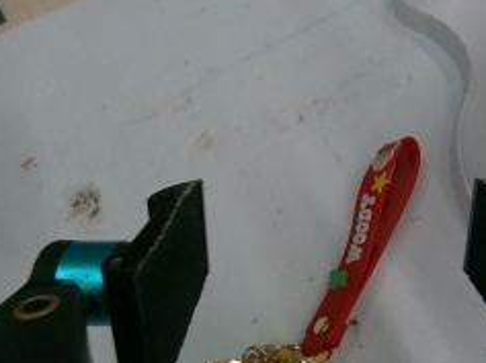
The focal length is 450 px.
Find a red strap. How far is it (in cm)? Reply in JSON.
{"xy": [392, 173], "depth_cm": 20.5}
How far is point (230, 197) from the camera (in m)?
0.230
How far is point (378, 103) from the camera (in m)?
0.244
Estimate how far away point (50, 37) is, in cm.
31.6
